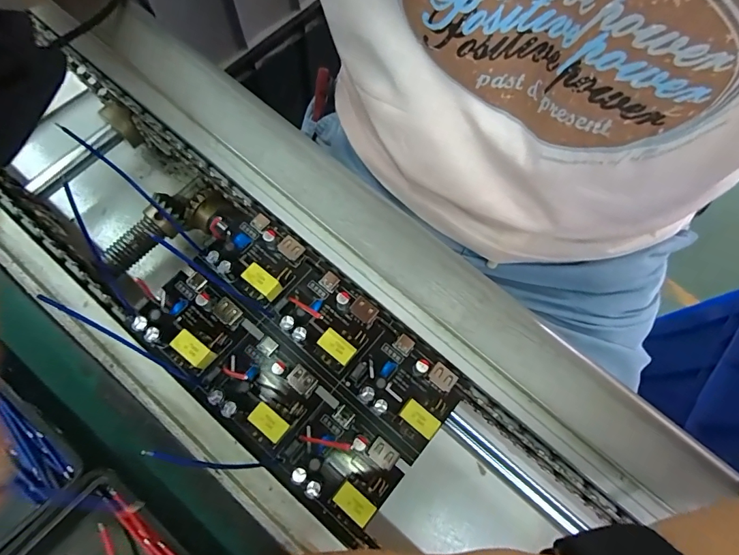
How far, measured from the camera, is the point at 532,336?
20.4 cm

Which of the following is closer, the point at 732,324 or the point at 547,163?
the point at 547,163

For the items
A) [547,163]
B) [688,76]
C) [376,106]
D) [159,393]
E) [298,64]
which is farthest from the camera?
[298,64]

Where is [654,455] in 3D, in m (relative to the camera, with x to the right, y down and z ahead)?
(0.136, 0.085, 0.193)

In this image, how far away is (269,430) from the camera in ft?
0.611

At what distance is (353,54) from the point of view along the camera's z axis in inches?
9.94

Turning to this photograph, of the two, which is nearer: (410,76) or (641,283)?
(410,76)

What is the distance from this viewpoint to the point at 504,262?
34.6 cm

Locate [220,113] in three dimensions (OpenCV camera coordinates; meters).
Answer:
(-0.086, -0.095, 0.242)

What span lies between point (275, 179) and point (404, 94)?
0.323ft

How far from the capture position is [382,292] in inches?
8.56

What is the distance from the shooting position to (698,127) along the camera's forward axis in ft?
0.590

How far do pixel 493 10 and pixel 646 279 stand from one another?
28.4 centimetres

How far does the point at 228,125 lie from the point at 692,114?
22.8cm

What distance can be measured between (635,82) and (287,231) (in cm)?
17.9

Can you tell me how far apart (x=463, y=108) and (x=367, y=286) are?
0.408 ft

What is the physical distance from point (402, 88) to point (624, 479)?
0.243 m

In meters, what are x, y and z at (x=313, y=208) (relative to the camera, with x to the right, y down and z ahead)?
(-0.030, -0.037, 0.224)

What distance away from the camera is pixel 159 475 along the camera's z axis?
177mm

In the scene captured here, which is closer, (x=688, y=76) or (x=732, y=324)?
(x=688, y=76)

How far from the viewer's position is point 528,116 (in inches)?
8.95

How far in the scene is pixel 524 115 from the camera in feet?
0.755

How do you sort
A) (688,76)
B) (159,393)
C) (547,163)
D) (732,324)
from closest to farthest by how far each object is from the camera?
(688,76)
(159,393)
(547,163)
(732,324)
